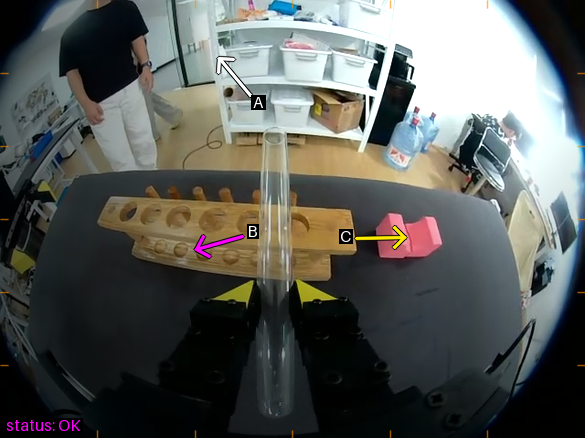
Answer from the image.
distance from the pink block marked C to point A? approx. 135.6 cm
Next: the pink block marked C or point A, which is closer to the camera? the pink block marked C
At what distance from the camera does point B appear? approx. 19.5 cm
